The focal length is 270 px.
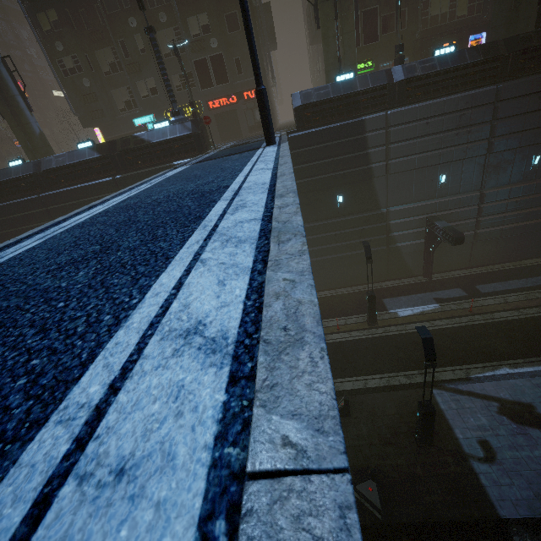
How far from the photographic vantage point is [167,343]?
1319 mm

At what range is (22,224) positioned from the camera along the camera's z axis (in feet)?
66.9

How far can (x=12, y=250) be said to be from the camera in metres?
3.97

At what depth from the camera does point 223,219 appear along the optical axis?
3000 millimetres

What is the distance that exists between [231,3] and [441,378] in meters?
31.1

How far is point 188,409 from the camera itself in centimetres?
99

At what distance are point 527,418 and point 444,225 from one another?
35.2ft

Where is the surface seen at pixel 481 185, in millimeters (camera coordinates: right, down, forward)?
(14010, -5643, 17969)

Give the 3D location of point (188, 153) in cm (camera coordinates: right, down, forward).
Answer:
(-545, -774, 1789)

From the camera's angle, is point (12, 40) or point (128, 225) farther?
point (12, 40)

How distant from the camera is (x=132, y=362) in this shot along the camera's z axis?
126cm

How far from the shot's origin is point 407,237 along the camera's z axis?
19.7m

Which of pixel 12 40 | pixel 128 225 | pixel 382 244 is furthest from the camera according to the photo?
pixel 12 40

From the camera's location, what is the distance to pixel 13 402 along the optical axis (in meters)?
1.19

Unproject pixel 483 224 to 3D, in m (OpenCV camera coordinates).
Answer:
(14.94, -3.23, 18.94)

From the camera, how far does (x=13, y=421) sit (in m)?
1.10

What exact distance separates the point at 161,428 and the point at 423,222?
21.6 meters

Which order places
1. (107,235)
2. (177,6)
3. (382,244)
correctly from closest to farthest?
1. (107,235)
2. (382,244)
3. (177,6)

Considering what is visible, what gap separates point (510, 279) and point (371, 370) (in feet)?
41.8

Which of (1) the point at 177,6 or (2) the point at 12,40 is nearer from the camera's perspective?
(1) the point at 177,6

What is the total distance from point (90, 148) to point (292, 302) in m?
22.8

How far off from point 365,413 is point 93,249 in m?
13.8

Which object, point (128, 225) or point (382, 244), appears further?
point (382, 244)
